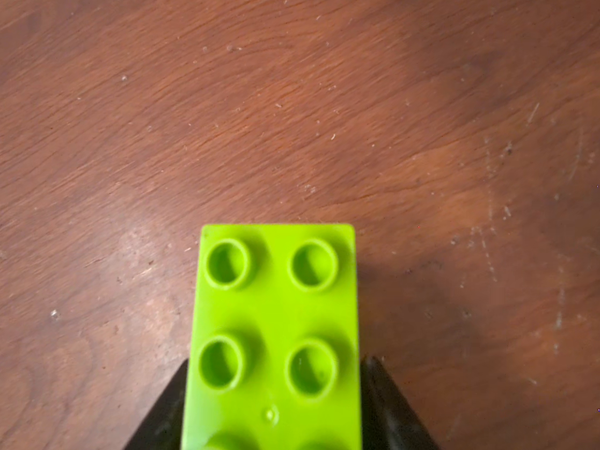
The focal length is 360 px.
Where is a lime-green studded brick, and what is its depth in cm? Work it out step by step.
Location: (273, 389)
Edges: (189, 363), (358, 363)
Size in pixels = 358 - 189 = 169 px
Physical size: about 3.2 cm
Depth = focal length * physical size / size in pixels = 360 * 3.2 / 169 = 6.8 cm
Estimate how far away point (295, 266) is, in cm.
7.5
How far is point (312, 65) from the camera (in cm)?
15.5
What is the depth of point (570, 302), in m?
0.11
